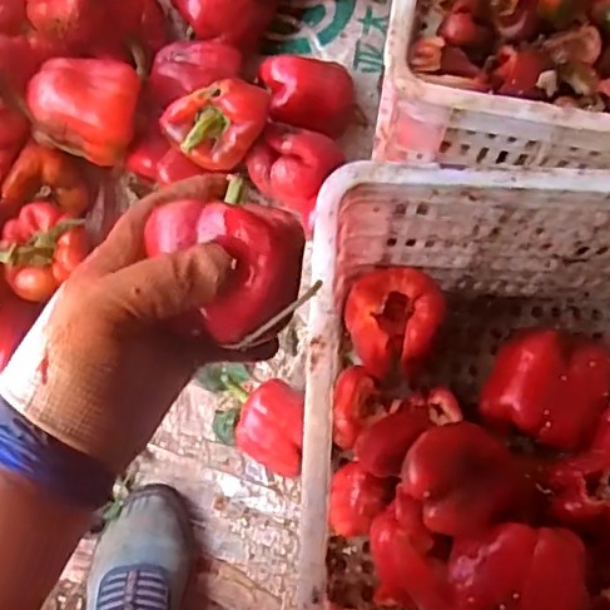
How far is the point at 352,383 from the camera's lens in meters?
0.724

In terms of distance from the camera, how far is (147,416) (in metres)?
0.356

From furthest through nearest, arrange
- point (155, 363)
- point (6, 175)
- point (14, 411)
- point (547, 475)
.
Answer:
point (6, 175) → point (547, 475) → point (155, 363) → point (14, 411)

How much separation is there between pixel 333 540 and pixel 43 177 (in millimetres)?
461

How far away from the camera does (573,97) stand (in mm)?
814

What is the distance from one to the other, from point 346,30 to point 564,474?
21.04 inches

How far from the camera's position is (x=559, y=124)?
1.779 ft

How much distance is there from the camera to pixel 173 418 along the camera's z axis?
77.1 centimetres

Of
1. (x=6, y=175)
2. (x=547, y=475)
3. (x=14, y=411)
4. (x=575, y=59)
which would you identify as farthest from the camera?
(x=575, y=59)

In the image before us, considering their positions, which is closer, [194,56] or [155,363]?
[155,363]

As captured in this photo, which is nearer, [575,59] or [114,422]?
[114,422]

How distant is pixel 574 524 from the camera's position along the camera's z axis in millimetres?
657

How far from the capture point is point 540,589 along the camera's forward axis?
0.615 m

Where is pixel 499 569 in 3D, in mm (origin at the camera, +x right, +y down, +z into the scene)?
(160, 217, 618)

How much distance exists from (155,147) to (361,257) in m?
0.235

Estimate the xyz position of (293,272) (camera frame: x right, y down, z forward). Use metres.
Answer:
(-0.005, -0.015, 0.358)

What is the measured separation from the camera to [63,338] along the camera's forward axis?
31.1cm

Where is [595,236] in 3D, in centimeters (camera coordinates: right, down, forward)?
(23.5, -5.6, 61.1)

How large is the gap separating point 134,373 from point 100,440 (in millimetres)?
32

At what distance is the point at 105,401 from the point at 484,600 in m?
0.428

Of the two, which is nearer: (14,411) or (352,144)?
(14,411)

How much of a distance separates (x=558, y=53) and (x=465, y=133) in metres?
0.304

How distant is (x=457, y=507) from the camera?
0.625 m
